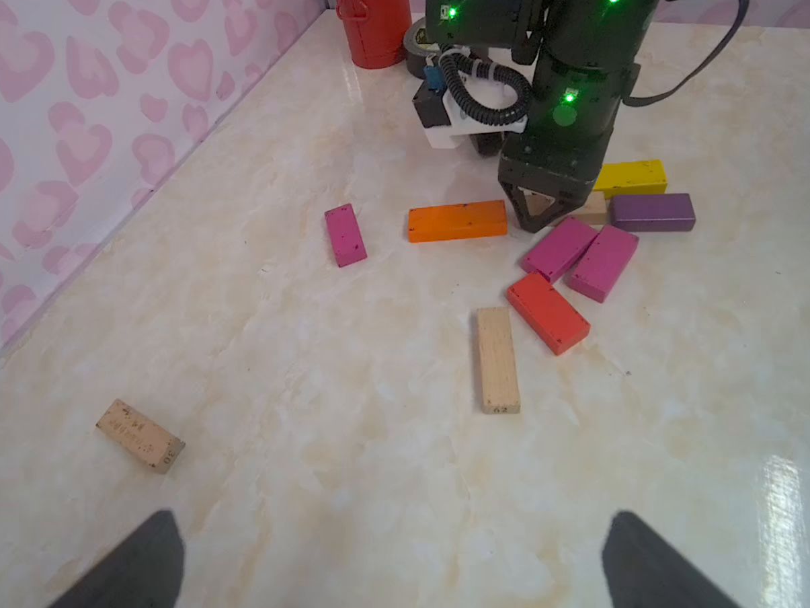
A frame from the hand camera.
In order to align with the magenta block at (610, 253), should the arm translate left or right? right
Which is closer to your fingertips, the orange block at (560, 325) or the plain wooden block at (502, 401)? plain wooden block
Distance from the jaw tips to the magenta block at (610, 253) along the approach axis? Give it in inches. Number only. 10.4
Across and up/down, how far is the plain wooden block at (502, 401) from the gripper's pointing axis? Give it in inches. right: 3.0 / down: 4.9
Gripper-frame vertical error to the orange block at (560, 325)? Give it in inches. down: 3.6
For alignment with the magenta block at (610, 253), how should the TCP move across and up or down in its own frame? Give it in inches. right: 6.8 / down: 2.3
